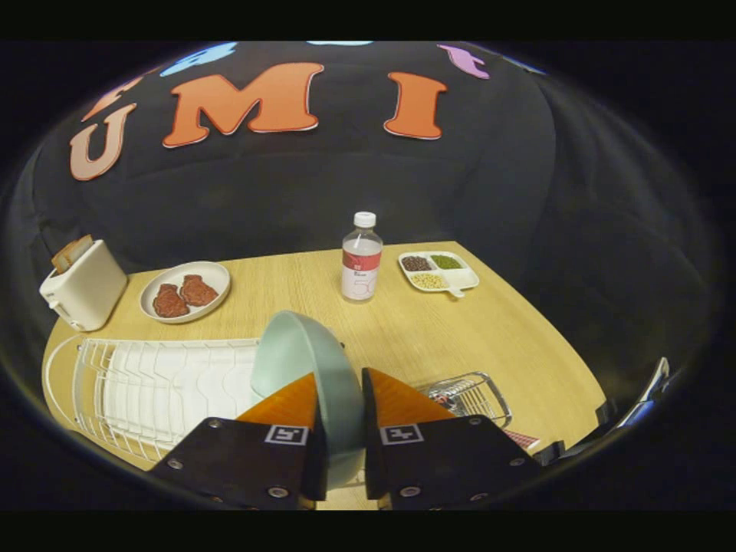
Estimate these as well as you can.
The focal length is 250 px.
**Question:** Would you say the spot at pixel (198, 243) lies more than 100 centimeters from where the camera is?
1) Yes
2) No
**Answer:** 2

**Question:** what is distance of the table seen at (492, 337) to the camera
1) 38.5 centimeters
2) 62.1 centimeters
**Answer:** 1

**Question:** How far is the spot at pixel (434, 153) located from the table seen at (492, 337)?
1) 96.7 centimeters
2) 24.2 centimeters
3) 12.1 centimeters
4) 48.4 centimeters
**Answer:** 4

